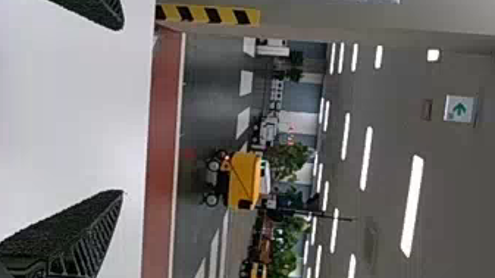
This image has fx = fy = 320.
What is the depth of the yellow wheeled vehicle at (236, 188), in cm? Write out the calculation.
Physical span ≈ 78.3 cm
Edge pixels: (235, 208), (240, 151)
Apparent span = √((240 - 235)² + (208 - 151)²) = 57 px
Distance = focal length × physical span / apparent span = 320 × 78.3 / 57 = 439.6 cm
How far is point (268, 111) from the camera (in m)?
13.127
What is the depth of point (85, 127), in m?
0.364
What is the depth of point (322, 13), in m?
1.951
